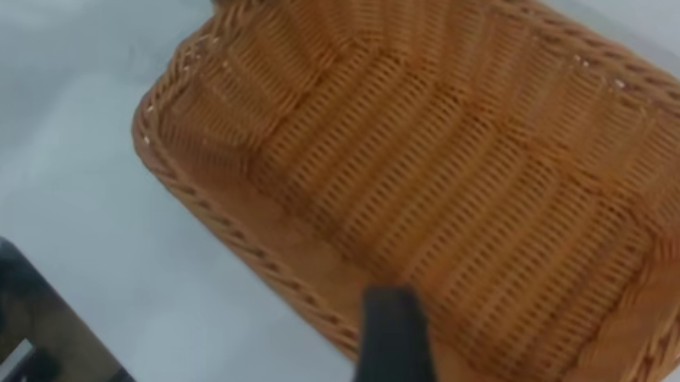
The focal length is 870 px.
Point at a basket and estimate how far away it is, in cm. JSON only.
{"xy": [239, 192], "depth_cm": 50.5}
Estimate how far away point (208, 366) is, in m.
0.516
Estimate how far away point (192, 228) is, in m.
0.552
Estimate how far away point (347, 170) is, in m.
0.533
